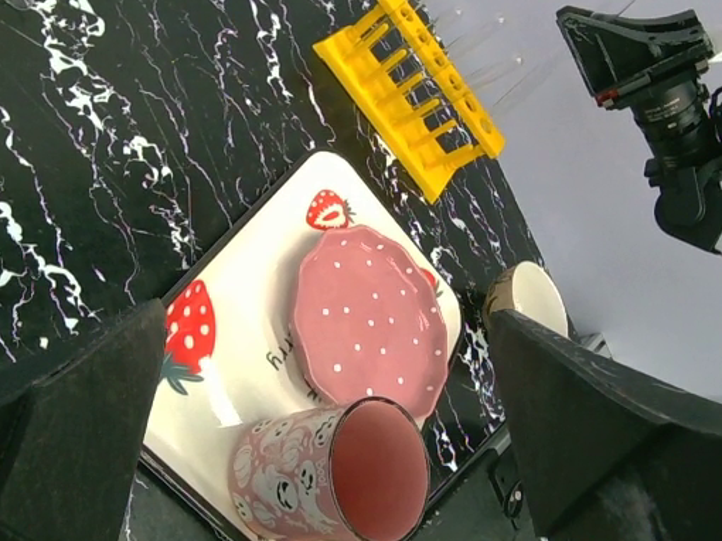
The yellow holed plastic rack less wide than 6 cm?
No

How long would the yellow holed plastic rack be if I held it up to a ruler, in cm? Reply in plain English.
It measures roughly 21.3 cm.

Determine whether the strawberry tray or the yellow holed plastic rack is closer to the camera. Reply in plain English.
Looks like the strawberry tray.

